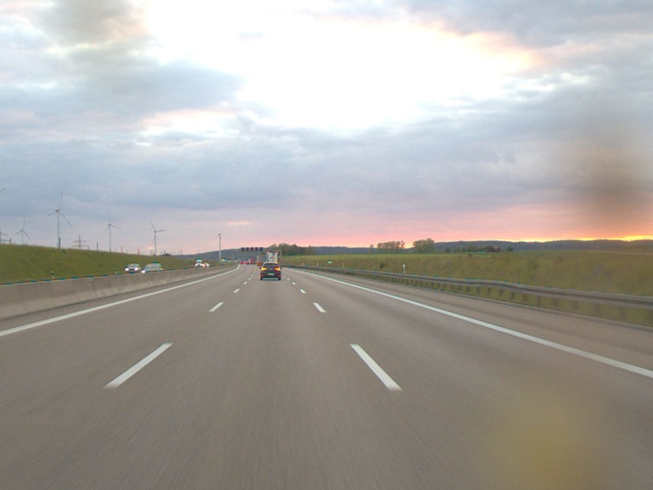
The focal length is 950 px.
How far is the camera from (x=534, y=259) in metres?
45.9

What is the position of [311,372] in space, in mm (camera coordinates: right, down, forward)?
(-214, 1746, 13694)

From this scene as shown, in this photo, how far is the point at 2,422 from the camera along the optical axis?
9.11 metres

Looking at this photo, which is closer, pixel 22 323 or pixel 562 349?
pixel 562 349

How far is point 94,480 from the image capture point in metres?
6.69

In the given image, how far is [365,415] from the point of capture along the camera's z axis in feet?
31.8

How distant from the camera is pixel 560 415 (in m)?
9.94

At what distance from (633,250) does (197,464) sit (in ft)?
90.5

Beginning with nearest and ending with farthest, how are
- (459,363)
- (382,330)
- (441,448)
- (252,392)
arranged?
(441,448) → (252,392) → (459,363) → (382,330)

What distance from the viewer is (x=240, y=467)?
23.6 ft

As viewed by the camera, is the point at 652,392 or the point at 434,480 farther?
the point at 652,392

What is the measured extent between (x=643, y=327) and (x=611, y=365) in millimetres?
8941

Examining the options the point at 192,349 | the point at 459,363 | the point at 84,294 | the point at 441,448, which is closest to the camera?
the point at 441,448

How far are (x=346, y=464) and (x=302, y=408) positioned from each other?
116 inches

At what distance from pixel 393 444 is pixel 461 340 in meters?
11.4

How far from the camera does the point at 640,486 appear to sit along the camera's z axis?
680 cm

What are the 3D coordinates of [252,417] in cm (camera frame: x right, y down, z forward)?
(-75, 165, 955)

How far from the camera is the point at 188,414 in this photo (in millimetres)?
9717

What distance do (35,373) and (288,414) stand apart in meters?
4.91

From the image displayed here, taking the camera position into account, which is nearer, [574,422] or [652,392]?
[574,422]

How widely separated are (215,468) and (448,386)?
5540 millimetres

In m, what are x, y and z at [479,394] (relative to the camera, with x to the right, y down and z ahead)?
(1.83, 1.71, 11.46)

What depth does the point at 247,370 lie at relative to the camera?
44.8ft
